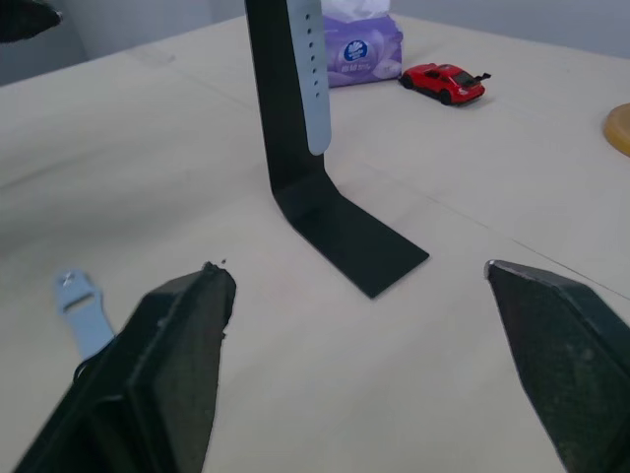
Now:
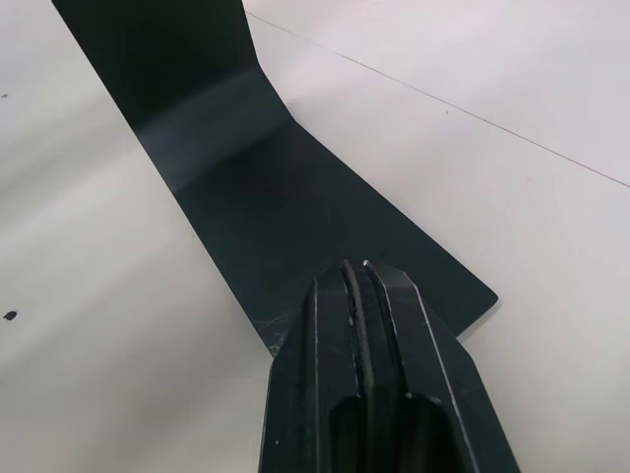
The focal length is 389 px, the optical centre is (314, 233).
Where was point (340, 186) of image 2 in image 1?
[356, 223]
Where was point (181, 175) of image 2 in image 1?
[283, 215]
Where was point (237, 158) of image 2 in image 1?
[310, 209]
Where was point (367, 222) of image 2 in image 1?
[368, 236]
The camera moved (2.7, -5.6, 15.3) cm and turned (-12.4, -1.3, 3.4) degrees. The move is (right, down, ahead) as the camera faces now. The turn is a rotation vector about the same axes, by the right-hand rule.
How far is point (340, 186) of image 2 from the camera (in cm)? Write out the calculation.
In image 1: (356, 223)
Lens distortion: small
With the camera's turn undone = (356, 223) rotated by (12.4, 1.3, -3.4) degrees = (363, 134)
Shift in y = 134 - 186 = -52 px
Pixels from centre = 134 - 233 = -99 px
Depth = (focal length × move down - pixels from centre × move ahead) / shift = (389 × (-5.6) - (-99) × 15.3) / (-52) = (-2178.4 - (-1514.7)) / (-52) = -663.7 / (-52) = 12.8 cm
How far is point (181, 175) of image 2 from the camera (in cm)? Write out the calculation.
In image 1: (283, 215)
Lens distortion: small
With the camera's turn undone = (283, 215) rotated by (12.4, 1.3, -3.4) degrees = (287, 130)
Shift in x = 287 - 181 = 106 px
Pixels from centre = 287 - 314 = -27 px
Depth = (focal length × move right - pixels from centre × move ahead) / shift = (389 × 2.7 - (-27) × 15.3) / 106 = (1050.3 - (-413.1)) / 106 = 1463.4 / 106 = 13.8 cm
